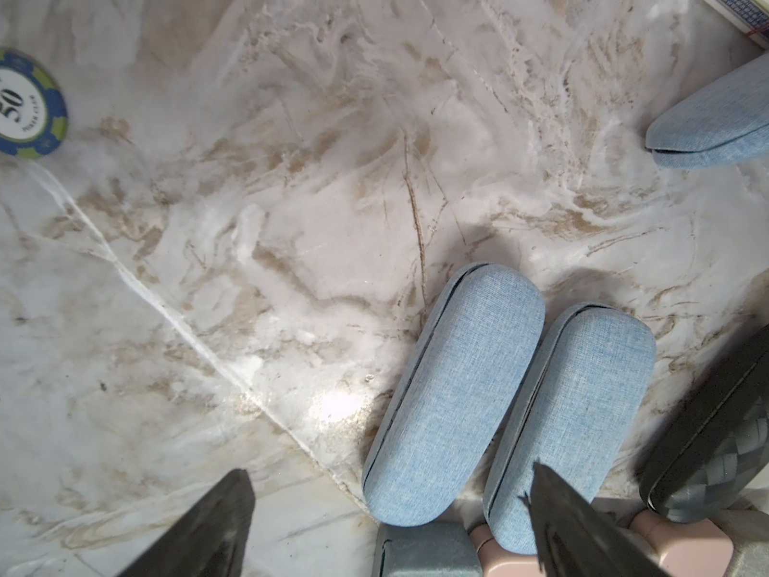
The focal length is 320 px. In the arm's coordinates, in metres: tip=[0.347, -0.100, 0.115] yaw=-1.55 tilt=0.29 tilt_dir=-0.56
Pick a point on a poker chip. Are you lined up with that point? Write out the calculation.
Poker chip: at (9, 97)
Where the gripper would land: (362, 346)
Gap right in the picture ≈ -0.154 m
Gap up in the picture ≈ 0.119 m
Picture right, in the arm's axes = (cos(yaw), sin(yaw)) = (cos(-1.55), sin(-1.55)) = (0.021, -1.000)
Picture up, in the arm's axes = (-sin(yaw), cos(yaw)) = (1.000, 0.021)
Move = gap right × picture right + gap up × picture up = -0.154 × (0.021, -1.000) + 0.119 × (1.000, 0.021) = (0.116, 0.156) m
New position = tip + move = (0.347, -0.100) + (0.116, 0.156) = (0.463, 0.056) m
Distance to move = √(0.116² + 0.156²) = 0.194 m
Lined up (within 0.02 m)? 0.194 ≥ 0.02, so no
